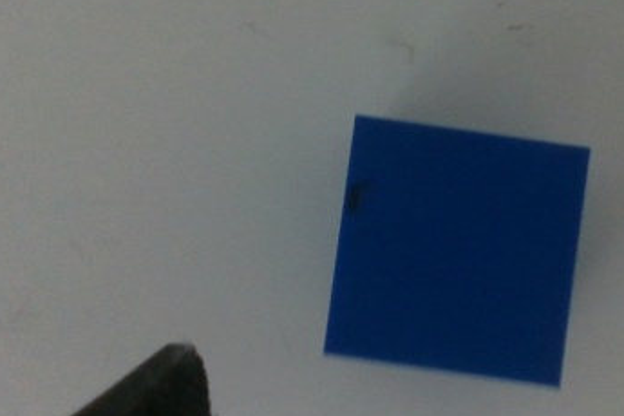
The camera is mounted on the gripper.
[request] how wide the blue cube at (463,198) is? A rough figure will do.
[reply] 49 mm, roughly.
